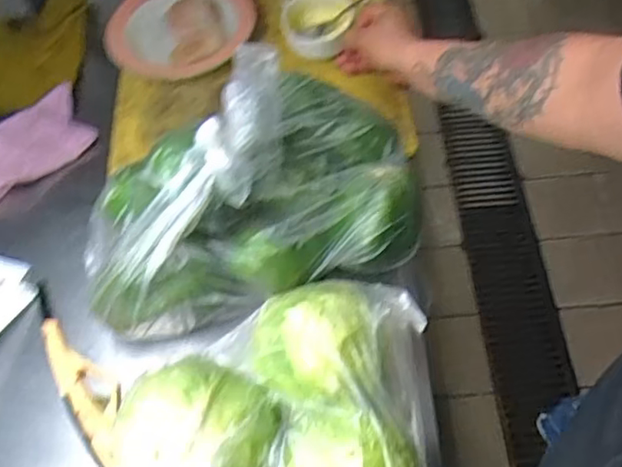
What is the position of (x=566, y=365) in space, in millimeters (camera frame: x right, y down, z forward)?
(650, 334, 1538)

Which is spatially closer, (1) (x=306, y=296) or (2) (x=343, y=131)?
(1) (x=306, y=296)

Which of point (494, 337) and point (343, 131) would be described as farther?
point (494, 337)

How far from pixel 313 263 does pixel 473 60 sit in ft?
0.919

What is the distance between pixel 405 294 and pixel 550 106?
0.227 meters

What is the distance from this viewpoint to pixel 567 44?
548 mm

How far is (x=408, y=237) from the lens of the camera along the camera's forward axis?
63.7 centimetres

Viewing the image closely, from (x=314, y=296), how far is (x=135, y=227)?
0.190 m

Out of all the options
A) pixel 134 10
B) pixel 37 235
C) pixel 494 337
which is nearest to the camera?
pixel 37 235

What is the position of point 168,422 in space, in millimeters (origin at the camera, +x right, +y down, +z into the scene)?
(-116, 154, 507)

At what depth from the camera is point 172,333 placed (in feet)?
2.223

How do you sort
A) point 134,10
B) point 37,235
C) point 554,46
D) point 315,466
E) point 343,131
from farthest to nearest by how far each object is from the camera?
point 134,10
point 37,235
point 343,131
point 554,46
point 315,466

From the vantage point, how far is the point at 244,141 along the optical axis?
22.41 inches

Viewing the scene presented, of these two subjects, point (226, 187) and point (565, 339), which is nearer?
point (226, 187)

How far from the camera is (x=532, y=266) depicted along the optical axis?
1.702m

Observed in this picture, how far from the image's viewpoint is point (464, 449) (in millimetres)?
1446

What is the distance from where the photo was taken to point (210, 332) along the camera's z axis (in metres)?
0.695

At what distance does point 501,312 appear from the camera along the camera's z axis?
64.40 inches

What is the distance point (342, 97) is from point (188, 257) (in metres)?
0.244

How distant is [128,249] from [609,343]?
1386 mm

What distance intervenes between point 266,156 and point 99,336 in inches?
10.93

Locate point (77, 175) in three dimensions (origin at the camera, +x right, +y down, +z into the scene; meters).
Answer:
(-0.316, -0.081, 0.827)

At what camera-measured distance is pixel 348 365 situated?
53.3 cm
